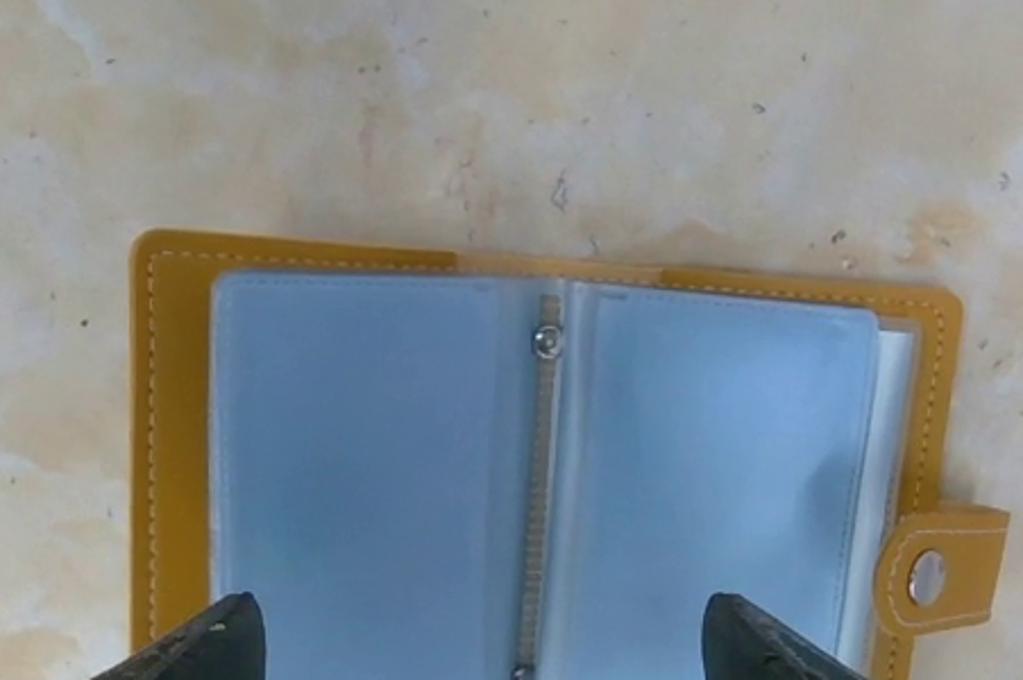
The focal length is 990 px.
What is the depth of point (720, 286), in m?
0.190
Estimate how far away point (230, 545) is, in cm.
16.8
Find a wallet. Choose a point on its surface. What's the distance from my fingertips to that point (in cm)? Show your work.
Where the fingertips would meet: pixel (482, 611), depth ≈ 14.9 cm
Wallet: pixel (484, 452), depth ≈ 18.8 cm
Ahead = object depth - fingertip depth = 18.8 - 14.9 = 3.9 cm
Right of the fingertips ≈ -0.1 cm
Down from the fingertips ≈ -2.5 cm
Total distance = √(ahead² + right² + down²) = √(3.9² + (-0.1)² + (-2.5)²) = 4.6 cm
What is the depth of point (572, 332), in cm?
18.8
